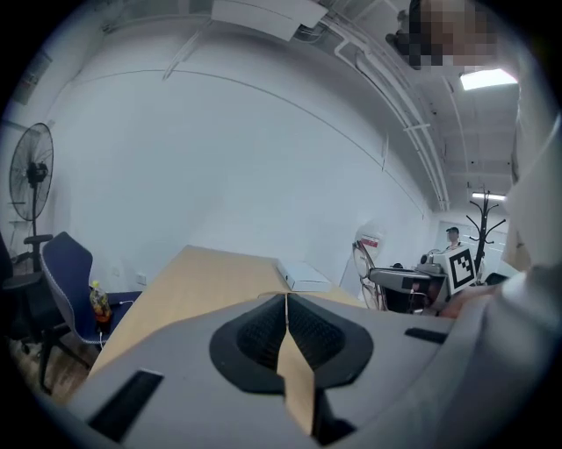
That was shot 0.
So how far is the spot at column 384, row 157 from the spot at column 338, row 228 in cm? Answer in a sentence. Measured point to point, the spot at column 384, row 157 and the spot at column 338, row 228 are 133.7 centimeters apart.
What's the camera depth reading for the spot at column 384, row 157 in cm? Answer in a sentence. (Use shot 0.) The estimated depth of the spot at column 384, row 157 from the camera is 150.1 centimeters.
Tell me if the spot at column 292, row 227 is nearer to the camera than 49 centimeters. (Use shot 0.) No.
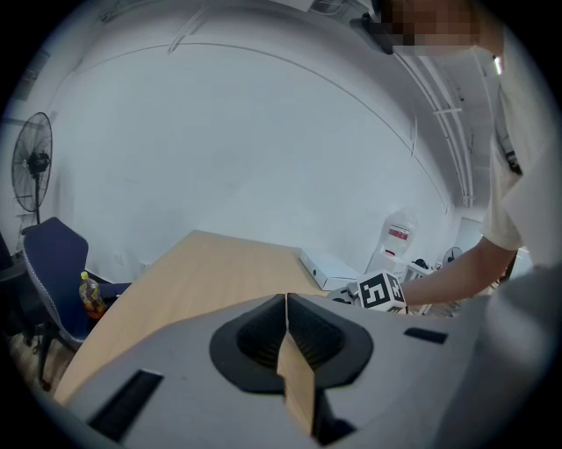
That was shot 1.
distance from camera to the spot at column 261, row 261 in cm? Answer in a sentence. The spot at column 261, row 261 lies at roughly 61.4 centimeters from the camera.
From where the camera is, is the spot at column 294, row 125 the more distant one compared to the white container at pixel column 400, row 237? No.
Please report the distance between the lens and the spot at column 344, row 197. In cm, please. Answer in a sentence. From the viewpoint of this photo, the spot at column 344, row 197 is 97.3 centimeters away.
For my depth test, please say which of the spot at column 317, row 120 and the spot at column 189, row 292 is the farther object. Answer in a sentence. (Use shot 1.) For the spot at column 317, row 120 versus the spot at column 189, row 292, the deeper object is the spot at column 317, row 120.
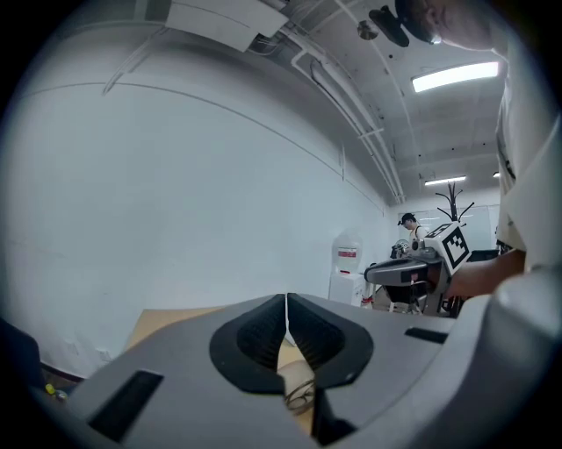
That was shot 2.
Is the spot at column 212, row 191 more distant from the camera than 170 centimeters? No.
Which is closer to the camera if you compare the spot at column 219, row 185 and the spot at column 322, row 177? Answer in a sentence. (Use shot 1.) Of the spot at column 219, row 185 and the spot at column 322, row 177, nearest the camera position is the spot at column 219, row 185.
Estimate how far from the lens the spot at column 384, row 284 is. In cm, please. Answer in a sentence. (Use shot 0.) Relative to the camera, the spot at column 384, row 284 sits at a depth of 18.0 centimeters.
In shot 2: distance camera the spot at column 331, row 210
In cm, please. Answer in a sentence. The spot at column 331, row 210 has a depth from the camera of 148.4 centimeters.
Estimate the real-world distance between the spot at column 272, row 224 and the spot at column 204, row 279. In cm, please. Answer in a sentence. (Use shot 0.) The Euclidean distance from the spot at column 272, row 224 to the spot at column 204, row 279 measures 64.3 centimeters.
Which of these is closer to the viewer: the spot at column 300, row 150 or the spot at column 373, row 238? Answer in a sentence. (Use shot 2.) The spot at column 300, row 150 and the spot at column 373, row 238 differ in depth, and the closer of them is the spot at column 300, row 150.
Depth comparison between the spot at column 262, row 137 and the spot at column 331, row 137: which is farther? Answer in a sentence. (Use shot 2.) When the spot at column 262, row 137 and the spot at column 331, row 137 are compared by camera distance, the farther is the spot at column 331, row 137.
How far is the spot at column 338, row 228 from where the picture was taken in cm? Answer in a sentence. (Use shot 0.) From where the picture was taken, the spot at column 338, row 228 is about 131.1 centimeters away.
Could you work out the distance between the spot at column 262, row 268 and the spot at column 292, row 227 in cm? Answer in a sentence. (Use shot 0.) The spot at column 292, row 227 lies at a distance from the spot at column 262, row 268 of about 43.5 centimeters.
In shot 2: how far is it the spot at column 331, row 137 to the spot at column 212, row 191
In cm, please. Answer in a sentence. The vector from the spot at column 331, row 137 to the spot at column 212, row 191 has a length of 184.2 centimeters.
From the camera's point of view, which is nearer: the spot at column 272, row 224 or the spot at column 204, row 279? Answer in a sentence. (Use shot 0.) Comparing the spot at column 272, row 224 and the spot at column 204, row 279, the smaller distance from the camera belongs to the spot at column 204, row 279.
